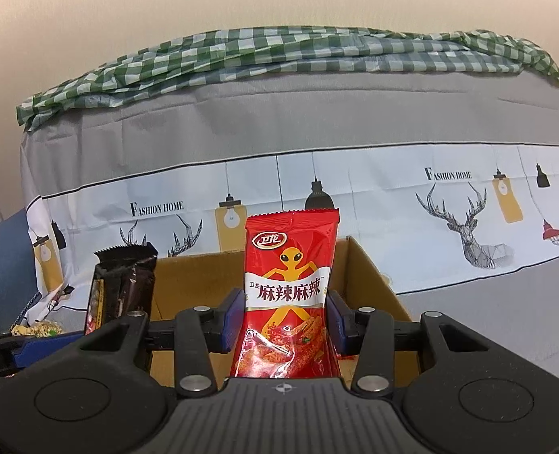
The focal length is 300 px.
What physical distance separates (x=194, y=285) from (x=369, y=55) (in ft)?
1.876

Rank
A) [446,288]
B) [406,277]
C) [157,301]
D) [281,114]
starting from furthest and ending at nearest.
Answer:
[281,114]
[406,277]
[446,288]
[157,301]

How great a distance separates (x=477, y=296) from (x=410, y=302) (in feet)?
0.397

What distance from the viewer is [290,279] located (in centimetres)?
15.0

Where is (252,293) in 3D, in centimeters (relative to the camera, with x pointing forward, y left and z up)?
(14.7, 1.3, -3.3)

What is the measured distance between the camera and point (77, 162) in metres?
0.546

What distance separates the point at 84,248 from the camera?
0.568 metres

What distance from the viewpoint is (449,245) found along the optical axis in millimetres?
524

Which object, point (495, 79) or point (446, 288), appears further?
point (495, 79)

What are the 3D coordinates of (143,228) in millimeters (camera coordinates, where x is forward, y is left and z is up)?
(578, 282, -3)

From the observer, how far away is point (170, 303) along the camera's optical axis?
15.24 inches

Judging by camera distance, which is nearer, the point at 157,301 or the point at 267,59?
the point at 157,301

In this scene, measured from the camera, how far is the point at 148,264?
0.140 metres

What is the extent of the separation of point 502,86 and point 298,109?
1.918 ft

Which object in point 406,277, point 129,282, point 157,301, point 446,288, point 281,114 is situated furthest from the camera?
point 281,114

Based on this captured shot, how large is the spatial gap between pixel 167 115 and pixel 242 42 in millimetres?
227

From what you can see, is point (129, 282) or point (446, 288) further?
point (446, 288)

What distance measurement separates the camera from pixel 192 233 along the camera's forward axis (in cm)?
56.9

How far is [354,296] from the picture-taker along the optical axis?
0.367m

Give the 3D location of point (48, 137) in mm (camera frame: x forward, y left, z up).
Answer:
(519, 533, 204)

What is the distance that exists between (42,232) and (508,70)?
122.4 centimetres

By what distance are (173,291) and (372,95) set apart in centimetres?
53.1

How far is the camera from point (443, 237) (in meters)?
0.535
